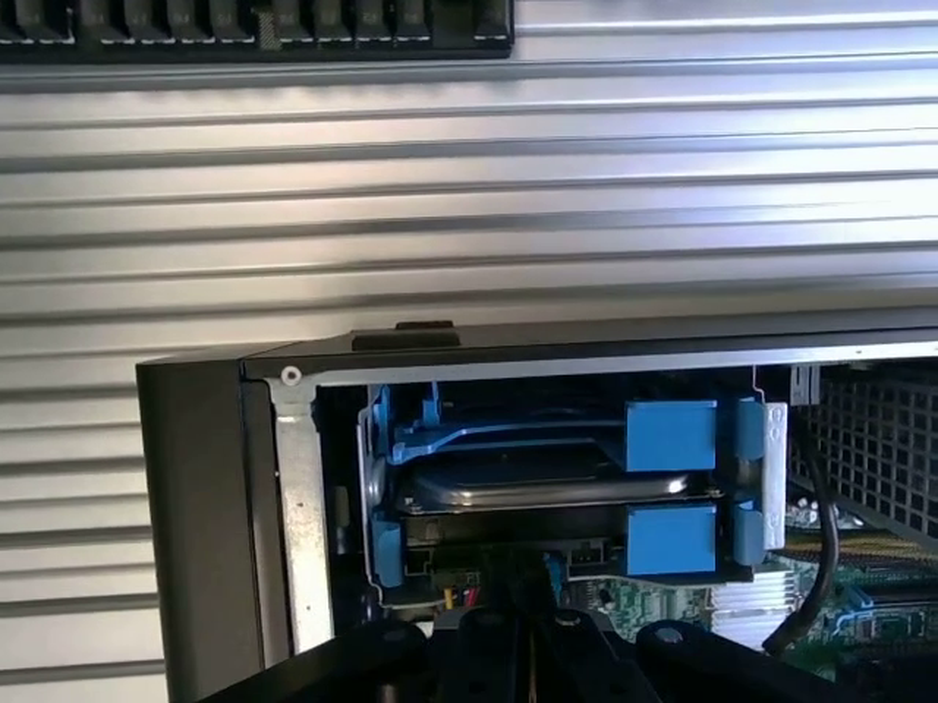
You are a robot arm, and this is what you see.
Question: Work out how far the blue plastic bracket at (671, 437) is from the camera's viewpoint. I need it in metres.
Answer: ~0.166 metres

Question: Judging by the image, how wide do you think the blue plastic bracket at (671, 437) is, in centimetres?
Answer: ~2.6 centimetres

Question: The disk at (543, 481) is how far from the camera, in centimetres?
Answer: ~17.7 centimetres

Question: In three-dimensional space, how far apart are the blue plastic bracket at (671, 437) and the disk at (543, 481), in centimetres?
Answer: ~4.0 centimetres

